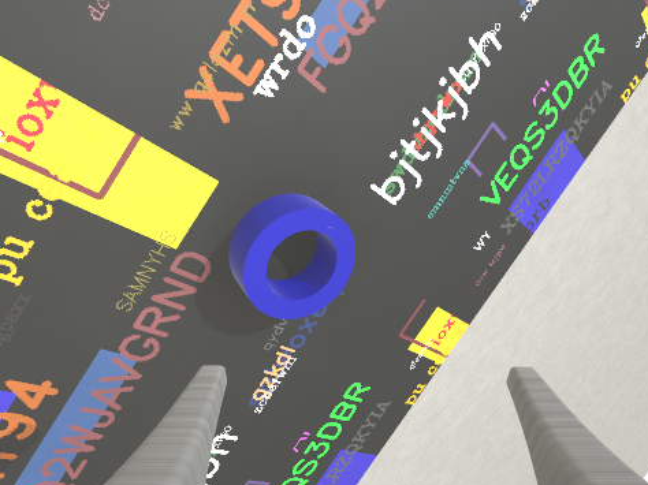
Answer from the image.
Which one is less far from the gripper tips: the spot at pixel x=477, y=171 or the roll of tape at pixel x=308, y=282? The roll of tape
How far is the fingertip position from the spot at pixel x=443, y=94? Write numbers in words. Fourteen centimetres
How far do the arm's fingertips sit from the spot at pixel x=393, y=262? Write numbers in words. Twelve centimetres
